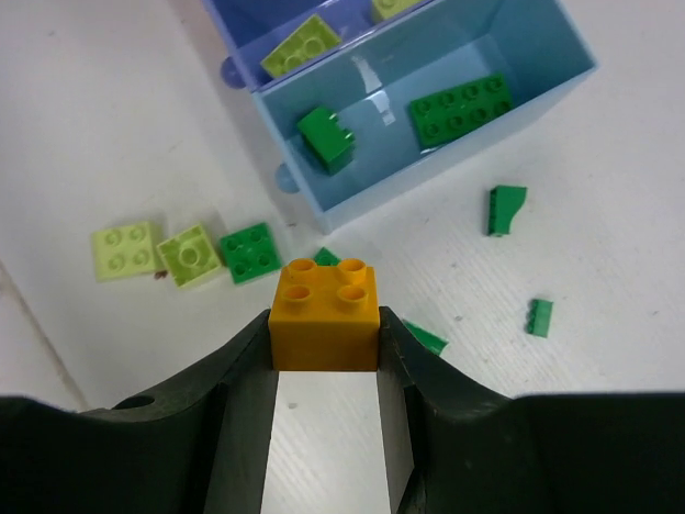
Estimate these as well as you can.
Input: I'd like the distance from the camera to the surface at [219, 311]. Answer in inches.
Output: 11.5 in
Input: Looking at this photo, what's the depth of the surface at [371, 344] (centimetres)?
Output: 12.7 cm
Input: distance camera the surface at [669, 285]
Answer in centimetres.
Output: 28.4 cm
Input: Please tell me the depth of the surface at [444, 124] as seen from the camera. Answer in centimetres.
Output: 28.2 cm
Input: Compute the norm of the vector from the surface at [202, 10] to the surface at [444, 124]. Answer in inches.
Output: 7.5 in
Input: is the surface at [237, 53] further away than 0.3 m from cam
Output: no
